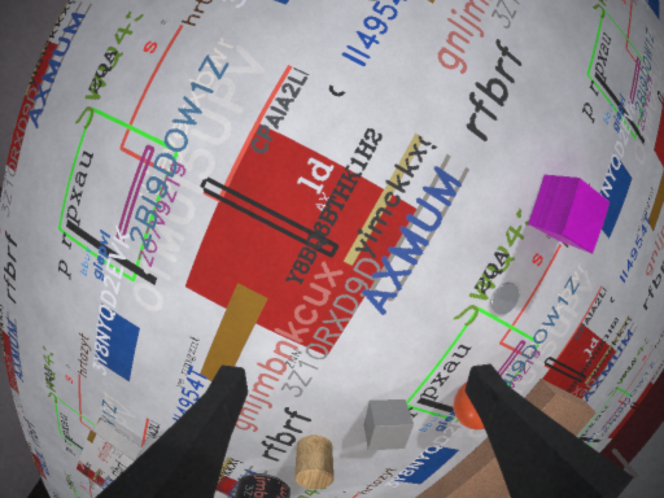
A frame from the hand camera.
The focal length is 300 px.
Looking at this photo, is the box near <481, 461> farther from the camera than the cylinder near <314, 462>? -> yes
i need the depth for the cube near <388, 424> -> Depth: 181 millimetres.
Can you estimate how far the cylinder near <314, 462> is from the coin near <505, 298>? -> 182 millimetres or so.
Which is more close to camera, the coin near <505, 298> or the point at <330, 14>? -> Looks like the point at <330, 14>.
